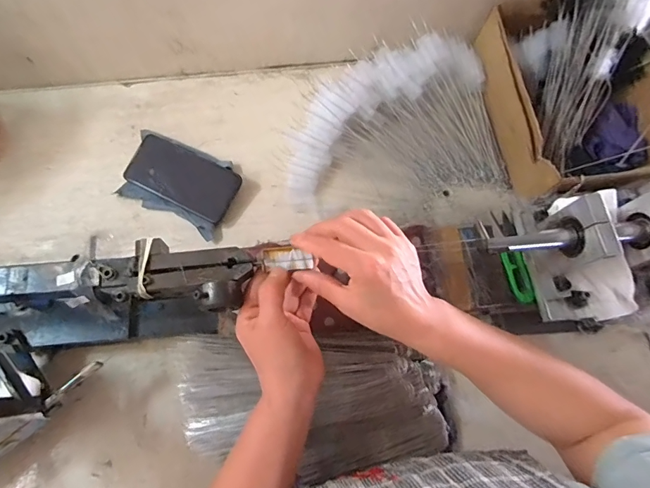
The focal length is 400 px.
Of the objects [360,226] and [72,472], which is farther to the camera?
[72,472]

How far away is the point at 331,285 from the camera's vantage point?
35.9cm

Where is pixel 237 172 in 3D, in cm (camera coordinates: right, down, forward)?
(-13.0, -10.5, 58.2)

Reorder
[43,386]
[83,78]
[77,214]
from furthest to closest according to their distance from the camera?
1. [83,78]
2. [77,214]
3. [43,386]

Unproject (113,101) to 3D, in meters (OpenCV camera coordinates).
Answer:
(-0.335, -0.224, 0.602)

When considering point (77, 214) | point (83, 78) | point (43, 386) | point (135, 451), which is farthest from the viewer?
point (83, 78)

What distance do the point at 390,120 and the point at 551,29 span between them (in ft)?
0.809

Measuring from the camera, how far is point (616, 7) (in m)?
0.563

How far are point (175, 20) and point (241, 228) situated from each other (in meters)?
0.308

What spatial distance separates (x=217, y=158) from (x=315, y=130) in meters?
0.151

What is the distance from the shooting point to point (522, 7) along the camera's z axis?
61.2 cm

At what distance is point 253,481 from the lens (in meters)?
0.323

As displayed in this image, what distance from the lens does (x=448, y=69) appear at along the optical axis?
23.76 inches

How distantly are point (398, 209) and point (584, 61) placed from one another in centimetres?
31.2

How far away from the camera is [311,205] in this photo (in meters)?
0.567

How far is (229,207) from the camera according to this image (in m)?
0.561

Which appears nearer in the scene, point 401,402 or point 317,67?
point 401,402

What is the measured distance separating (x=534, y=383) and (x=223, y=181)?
42.4 centimetres

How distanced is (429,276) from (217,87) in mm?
433

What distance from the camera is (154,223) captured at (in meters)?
0.544

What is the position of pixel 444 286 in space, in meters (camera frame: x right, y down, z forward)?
(0.136, 0.050, 0.487)

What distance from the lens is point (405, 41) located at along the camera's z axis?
2.018ft

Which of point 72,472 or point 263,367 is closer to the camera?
point 263,367
